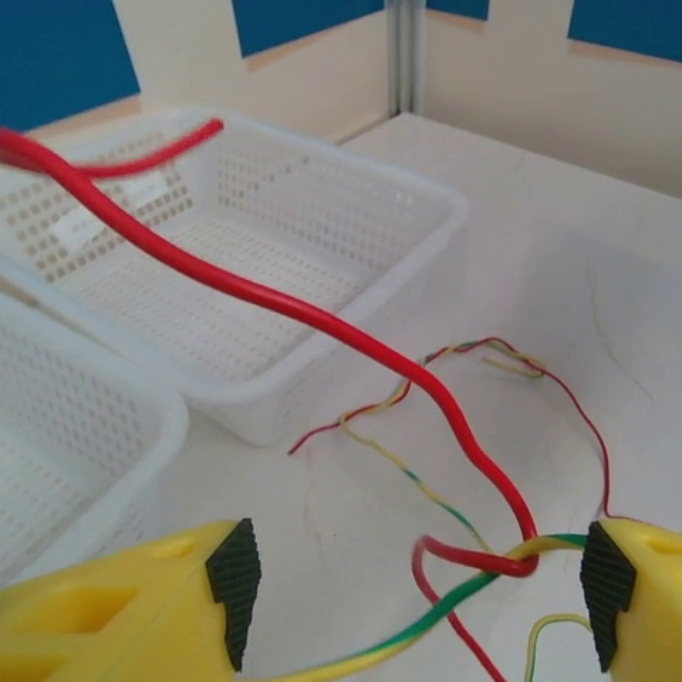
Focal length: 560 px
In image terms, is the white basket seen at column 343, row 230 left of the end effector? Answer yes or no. Yes
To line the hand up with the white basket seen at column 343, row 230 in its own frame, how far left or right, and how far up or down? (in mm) Left 67 millimetres; down 59 millimetres
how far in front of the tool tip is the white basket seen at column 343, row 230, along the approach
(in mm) ~433 millimetres
